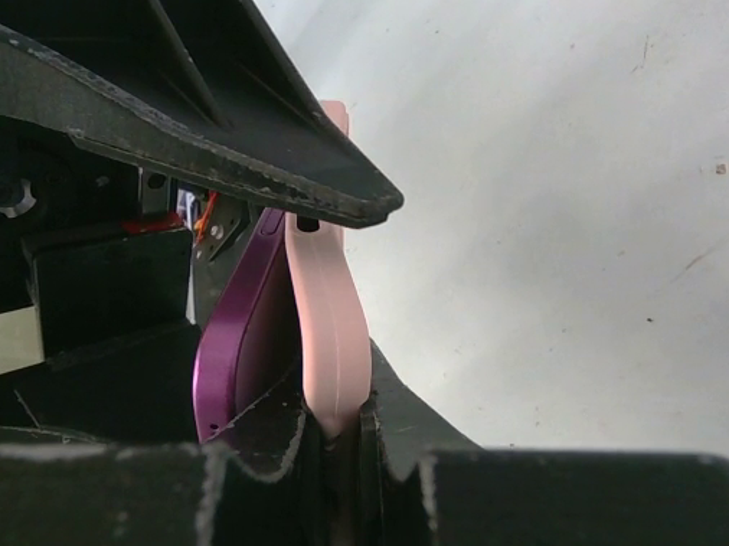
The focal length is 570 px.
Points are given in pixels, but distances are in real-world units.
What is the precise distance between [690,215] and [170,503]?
237mm

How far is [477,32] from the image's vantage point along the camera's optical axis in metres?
0.340

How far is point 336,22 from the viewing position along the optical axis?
0.482 metres

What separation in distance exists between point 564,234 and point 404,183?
123mm

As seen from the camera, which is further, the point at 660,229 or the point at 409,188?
the point at 409,188

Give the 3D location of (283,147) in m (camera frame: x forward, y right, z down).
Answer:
(0.108, -0.016, -0.024)

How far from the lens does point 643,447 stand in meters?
0.213

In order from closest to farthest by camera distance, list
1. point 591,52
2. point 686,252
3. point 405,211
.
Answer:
point 686,252 → point 591,52 → point 405,211

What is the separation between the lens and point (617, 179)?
0.248 meters

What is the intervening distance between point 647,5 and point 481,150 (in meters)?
0.100

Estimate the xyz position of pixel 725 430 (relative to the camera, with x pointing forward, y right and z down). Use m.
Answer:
(0.194, 0.124, 0.054)

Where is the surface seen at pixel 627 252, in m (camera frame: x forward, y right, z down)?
(0.237, 0.109, -0.008)

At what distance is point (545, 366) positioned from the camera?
252 mm

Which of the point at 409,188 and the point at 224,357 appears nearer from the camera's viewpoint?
the point at 224,357

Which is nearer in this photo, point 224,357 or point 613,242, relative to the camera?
point 224,357

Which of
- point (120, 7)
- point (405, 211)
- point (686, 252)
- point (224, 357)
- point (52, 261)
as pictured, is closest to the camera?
point (224, 357)

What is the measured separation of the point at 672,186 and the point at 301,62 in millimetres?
370

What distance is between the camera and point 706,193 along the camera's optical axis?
0.718ft

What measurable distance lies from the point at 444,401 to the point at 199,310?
319 millimetres

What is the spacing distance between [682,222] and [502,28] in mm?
165

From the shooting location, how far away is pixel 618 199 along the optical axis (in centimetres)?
24.5

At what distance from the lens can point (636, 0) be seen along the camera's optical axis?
263 millimetres

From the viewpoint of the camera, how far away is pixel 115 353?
7.13 inches
